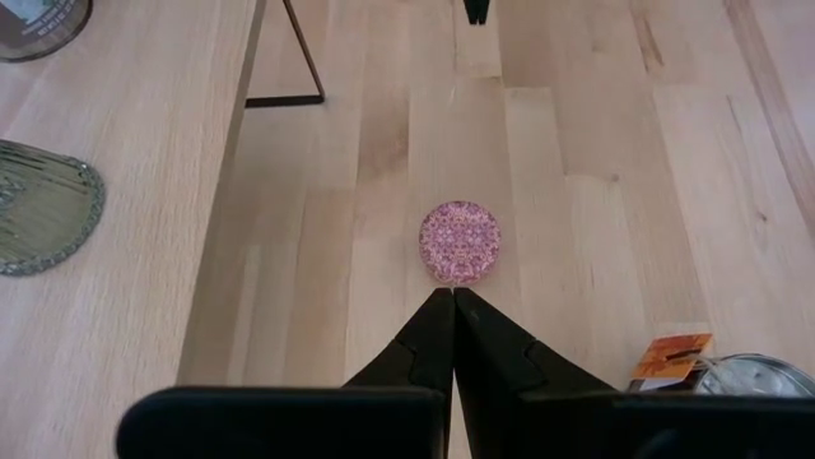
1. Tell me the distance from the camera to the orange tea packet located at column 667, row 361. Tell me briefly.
10 inches from the camera.
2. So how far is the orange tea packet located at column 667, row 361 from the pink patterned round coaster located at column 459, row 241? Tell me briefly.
~6 inches
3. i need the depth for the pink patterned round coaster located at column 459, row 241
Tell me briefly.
Estimated at 12 inches.
